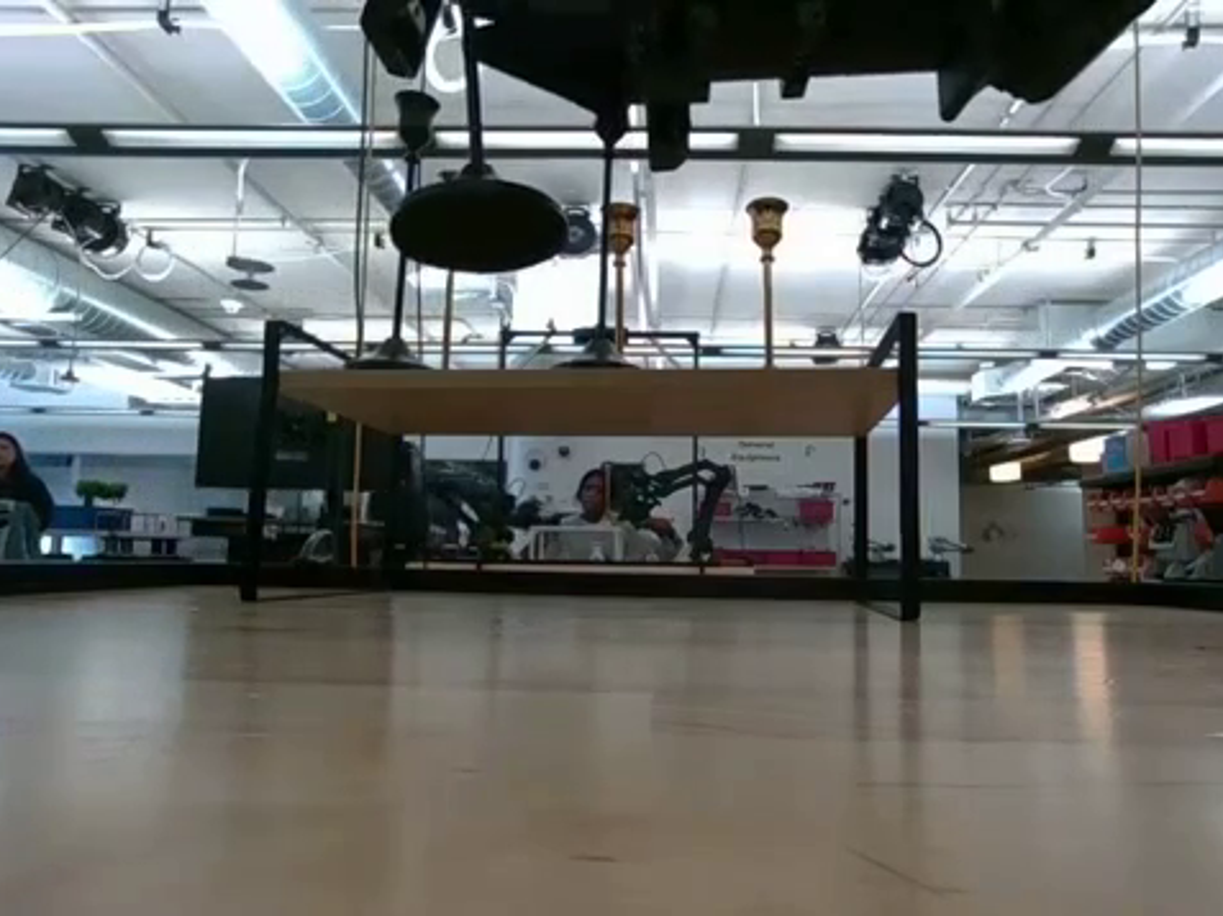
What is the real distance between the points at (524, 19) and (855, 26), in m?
0.13
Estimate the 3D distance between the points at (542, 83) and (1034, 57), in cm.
21.0
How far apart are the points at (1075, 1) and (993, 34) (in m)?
0.03
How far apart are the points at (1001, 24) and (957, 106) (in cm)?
4.1
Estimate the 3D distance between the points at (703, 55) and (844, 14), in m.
0.06
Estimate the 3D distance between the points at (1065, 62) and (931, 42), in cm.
6.4
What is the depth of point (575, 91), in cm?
36.7
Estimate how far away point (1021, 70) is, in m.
0.36
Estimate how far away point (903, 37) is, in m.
0.33
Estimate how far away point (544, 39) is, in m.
0.37
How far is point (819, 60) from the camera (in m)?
0.34
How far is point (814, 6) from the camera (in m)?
0.32
